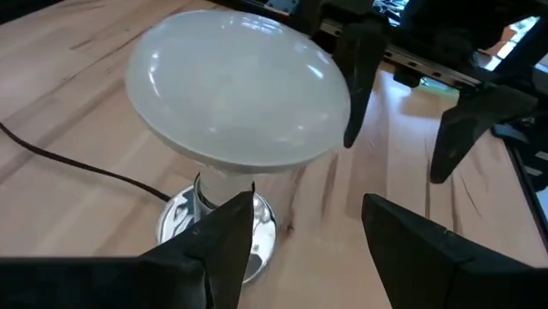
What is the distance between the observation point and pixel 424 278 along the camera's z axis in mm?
64

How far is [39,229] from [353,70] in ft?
0.91

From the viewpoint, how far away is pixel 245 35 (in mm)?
133

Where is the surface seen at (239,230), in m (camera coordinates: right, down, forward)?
(-0.010, 0.023, 0.085)

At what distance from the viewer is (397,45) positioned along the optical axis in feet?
0.68

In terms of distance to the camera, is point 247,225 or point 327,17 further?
point 327,17

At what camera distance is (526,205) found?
351 millimetres

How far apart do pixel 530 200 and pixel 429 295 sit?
0.42 metres

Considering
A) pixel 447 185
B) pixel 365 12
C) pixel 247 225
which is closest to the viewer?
pixel 247 225

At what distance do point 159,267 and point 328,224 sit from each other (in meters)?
0.26

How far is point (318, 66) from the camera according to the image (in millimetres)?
135

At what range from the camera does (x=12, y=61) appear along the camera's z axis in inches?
13.48

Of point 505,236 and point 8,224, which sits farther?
point 505,236

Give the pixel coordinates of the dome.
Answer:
(238, 93)

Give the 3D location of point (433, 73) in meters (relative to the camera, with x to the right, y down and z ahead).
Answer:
(0.122, -0.062, 0.212)

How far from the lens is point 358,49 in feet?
0.63

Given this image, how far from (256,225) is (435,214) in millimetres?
207

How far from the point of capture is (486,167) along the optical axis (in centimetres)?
38.4
